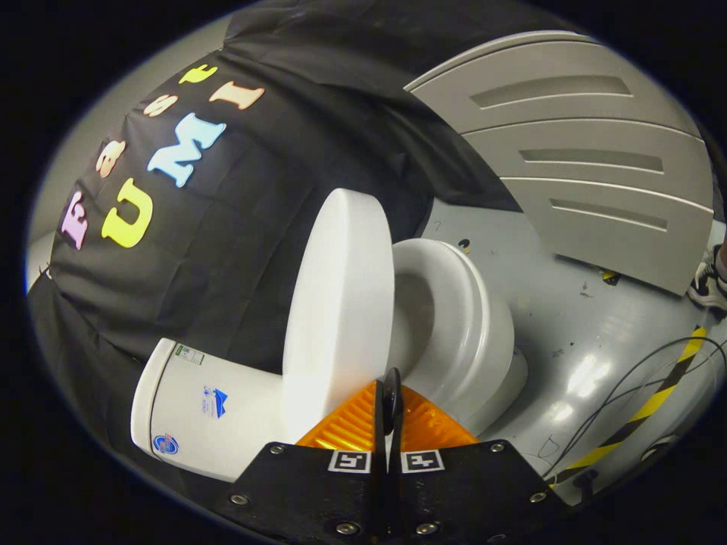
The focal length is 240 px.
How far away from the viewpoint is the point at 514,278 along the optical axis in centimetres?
69.3

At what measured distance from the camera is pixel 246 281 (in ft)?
3.356

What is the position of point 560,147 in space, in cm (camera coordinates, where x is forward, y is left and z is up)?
(20.3, -26.1, 20.3)

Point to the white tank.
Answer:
[203,409]

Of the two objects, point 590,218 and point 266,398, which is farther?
point 266,398

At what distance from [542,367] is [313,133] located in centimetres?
137.4

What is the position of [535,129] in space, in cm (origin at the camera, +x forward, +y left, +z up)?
(20.9, -22.4, 22.8)

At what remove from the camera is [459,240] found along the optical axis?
1034 mm

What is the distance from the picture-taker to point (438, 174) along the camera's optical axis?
1022 mm

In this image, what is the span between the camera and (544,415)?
1.205 ft

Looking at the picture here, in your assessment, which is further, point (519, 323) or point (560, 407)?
point (519, 323)

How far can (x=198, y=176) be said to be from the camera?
0.823m

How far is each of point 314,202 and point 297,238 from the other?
206 millimetres

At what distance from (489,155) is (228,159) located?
1.053m

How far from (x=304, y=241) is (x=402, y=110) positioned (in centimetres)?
78.9

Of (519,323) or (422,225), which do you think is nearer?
(519,323)

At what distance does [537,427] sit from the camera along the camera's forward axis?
1.181 ft

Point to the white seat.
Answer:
(460,318)

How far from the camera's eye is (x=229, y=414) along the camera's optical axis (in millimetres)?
333
